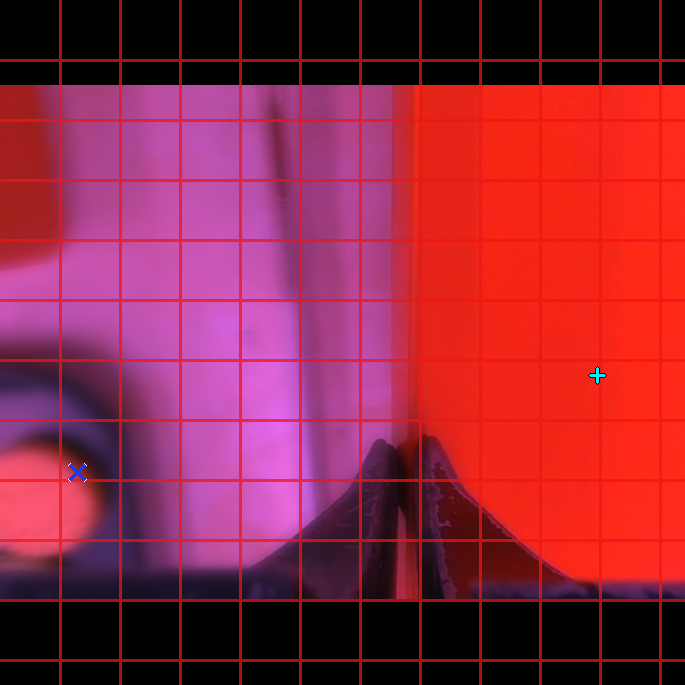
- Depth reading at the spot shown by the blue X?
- Depth: 267 millimetres.
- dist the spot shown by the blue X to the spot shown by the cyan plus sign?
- Around 207 millimetres.
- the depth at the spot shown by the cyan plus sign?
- Roughly 185 millimetres from the viewpoint.
